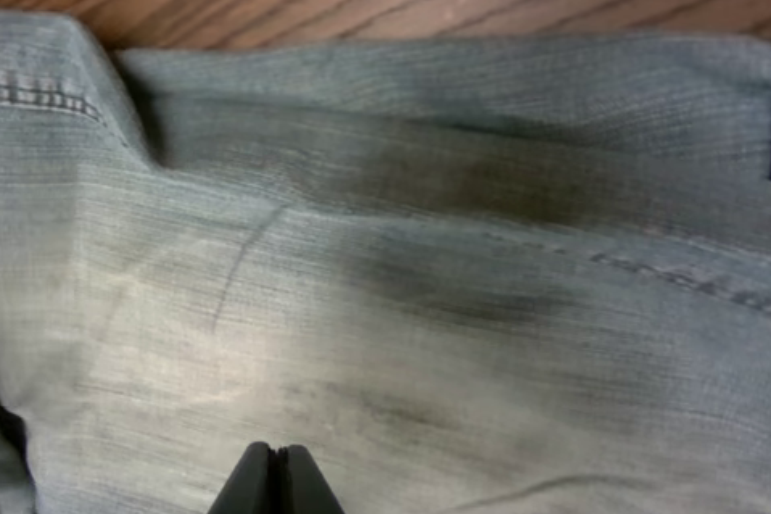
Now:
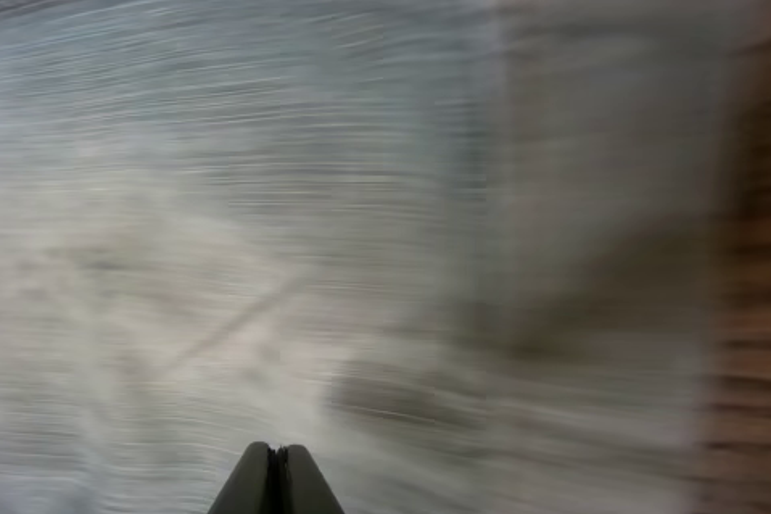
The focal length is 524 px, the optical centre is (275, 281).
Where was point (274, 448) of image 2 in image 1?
on the gripper
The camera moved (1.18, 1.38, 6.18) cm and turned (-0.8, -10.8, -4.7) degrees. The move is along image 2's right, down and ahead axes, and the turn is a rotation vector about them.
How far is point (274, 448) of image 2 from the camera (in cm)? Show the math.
In image 1: it moves with the camera, so can't triangulate
Estimated depth ≈ 16.0 cm
